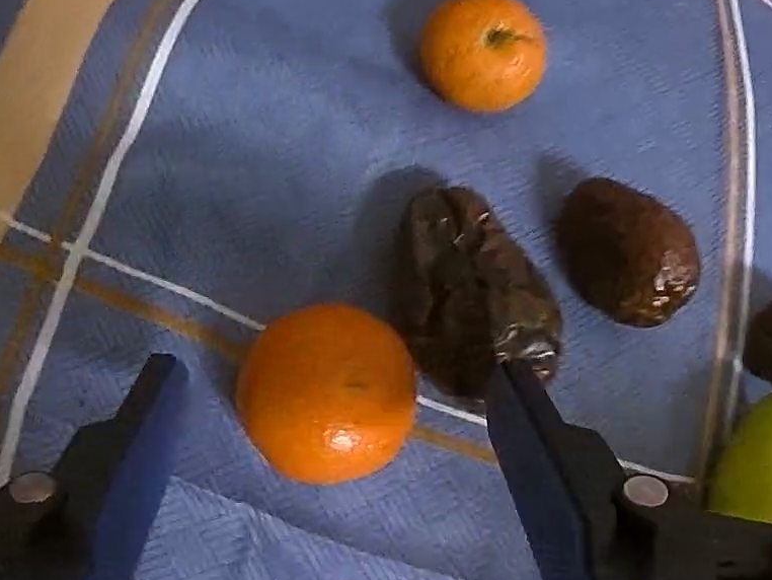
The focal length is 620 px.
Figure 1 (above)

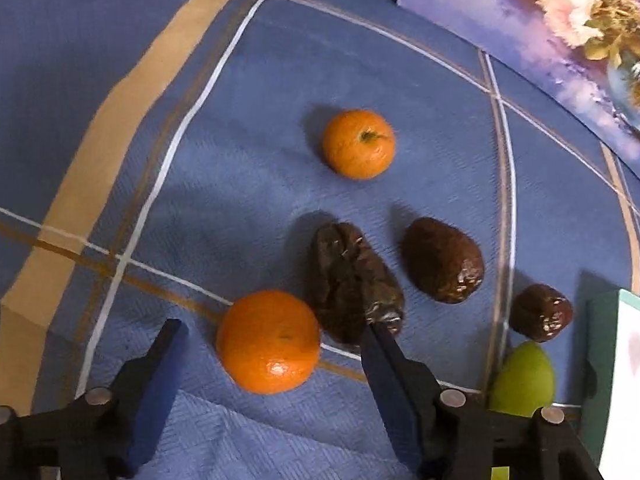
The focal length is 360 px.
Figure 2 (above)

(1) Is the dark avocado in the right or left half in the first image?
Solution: right
